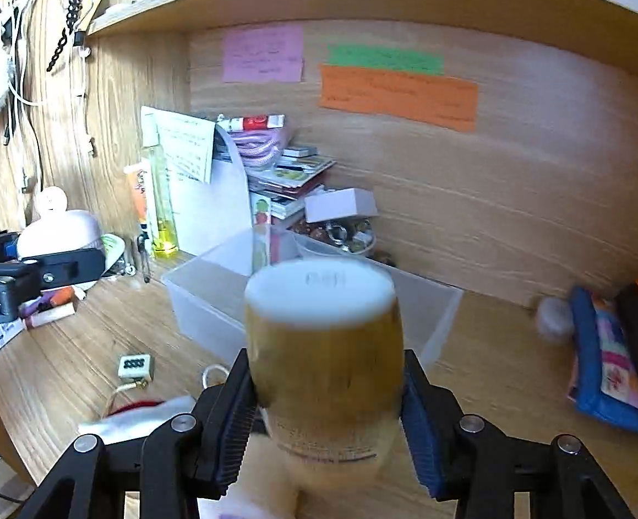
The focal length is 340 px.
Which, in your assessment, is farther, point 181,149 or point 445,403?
point 181,149

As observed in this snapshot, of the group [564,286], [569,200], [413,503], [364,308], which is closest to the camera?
[364,308]

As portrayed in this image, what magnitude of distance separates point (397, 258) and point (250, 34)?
407 millimetres

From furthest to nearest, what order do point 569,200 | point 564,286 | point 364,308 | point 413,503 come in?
point 564,286 > point 569,200 > point 413,503 > point 364,308

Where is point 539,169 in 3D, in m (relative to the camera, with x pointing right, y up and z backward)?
(0.261, 0.110, -0.335)

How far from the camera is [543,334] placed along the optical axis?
35.3 cm

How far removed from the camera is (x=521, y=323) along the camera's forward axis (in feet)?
1.254

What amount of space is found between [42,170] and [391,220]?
49.6 centimetres

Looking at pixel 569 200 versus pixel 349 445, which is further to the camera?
pixel 569 200

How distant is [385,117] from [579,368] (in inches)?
14.73

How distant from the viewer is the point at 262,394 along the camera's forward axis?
92mm

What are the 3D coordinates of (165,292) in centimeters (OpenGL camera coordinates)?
(-20.2, -4.2, -41.6)

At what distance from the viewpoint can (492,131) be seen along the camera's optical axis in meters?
0.346

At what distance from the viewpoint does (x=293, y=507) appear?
0.168 metres

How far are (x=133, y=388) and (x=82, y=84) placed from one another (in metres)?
0.406

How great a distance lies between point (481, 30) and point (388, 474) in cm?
45.6

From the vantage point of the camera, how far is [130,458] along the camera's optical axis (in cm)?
6.2

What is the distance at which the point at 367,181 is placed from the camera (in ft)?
1.498

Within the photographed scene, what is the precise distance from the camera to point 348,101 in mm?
417

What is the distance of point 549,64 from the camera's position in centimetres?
27.0

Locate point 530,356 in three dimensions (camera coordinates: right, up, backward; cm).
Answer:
(24.8, -11.1, -33.1)

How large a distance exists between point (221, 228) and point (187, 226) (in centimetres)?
7.4

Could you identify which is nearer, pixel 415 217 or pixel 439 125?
pixel 439 125
